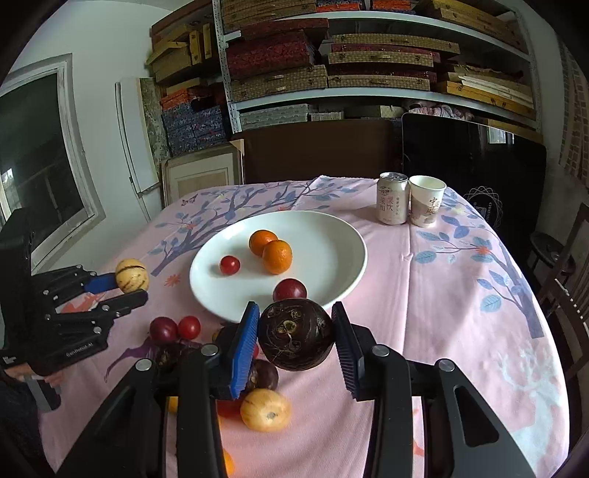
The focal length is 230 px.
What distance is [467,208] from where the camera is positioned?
40.0cm

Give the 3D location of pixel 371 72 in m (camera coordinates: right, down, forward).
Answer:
(0.382, -0.899, 0.833)

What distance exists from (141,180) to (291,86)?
43.93 inches

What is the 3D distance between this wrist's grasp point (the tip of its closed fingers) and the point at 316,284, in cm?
17.4

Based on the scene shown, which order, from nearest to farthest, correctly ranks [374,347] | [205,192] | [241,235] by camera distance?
1. [374,347]
2. [241,235]
3. [205,192]

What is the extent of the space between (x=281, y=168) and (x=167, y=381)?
124.0 cm

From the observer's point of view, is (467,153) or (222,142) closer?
(467,153)

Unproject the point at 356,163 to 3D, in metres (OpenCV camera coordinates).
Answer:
(0.310, -0.447, 1.071)

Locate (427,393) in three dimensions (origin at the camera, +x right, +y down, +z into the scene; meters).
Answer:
(0.048, 0.053, 0.061)

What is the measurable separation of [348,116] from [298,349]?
1.291 m

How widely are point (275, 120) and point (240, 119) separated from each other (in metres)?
0.220

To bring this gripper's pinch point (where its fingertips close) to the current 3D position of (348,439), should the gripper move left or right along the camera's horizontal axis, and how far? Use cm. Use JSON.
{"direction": "right", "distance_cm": 4.3}

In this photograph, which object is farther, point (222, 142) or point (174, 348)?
point (222, 142)

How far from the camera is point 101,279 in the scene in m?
0.165

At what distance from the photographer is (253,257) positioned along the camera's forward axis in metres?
0.364

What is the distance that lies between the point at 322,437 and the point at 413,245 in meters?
0.308

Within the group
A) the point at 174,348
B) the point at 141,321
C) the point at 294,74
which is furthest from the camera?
the point at 294,74

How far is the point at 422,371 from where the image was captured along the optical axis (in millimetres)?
69

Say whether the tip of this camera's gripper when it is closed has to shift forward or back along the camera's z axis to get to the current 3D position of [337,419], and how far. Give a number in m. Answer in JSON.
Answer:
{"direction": "forward", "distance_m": 0.029}

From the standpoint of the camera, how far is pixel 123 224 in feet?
3.715

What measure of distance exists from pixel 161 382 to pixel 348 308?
235mm

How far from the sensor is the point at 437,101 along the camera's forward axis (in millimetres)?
804

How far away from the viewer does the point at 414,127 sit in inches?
32.74

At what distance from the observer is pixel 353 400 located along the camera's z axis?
0.558ft

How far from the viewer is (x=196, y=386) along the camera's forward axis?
5.9cm

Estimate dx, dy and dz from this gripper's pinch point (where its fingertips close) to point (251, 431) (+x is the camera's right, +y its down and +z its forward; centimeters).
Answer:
(-4.1, 12.8, 2.6)
